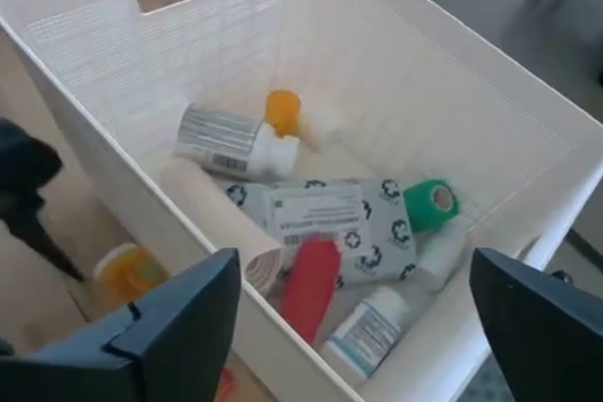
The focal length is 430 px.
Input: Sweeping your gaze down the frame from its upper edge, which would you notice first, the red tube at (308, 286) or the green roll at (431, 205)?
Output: The green roll
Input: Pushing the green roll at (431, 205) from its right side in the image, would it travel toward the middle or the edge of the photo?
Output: The middle
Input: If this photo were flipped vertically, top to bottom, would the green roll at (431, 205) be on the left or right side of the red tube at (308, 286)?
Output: Right
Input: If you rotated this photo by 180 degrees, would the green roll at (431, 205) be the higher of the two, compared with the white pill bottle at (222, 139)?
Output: Yes
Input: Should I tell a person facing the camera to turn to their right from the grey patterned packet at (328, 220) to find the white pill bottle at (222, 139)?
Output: Yes
